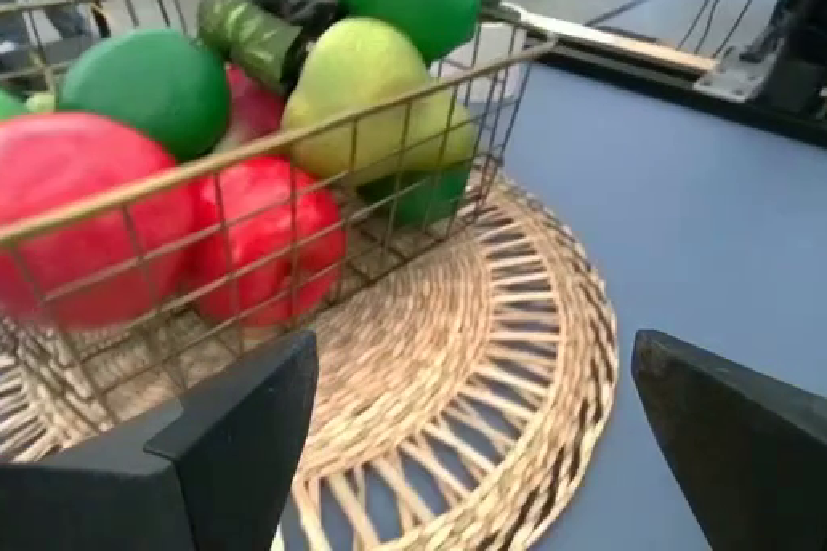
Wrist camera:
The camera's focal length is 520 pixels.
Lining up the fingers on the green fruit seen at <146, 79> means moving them 13 cm to the left and 6 cm up.
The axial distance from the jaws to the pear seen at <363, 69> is 15 cm.
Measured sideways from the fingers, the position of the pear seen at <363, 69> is 4 cm to the left.
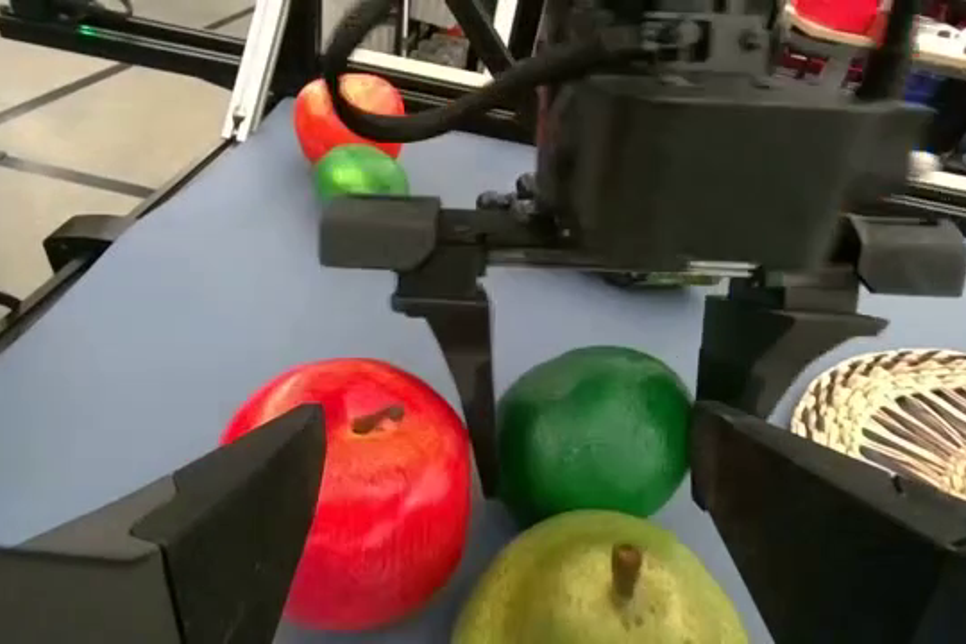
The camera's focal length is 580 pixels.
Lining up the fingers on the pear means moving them 2 cm to the right and 4 cm down.
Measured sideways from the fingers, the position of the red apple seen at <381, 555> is 3 cm to the left.
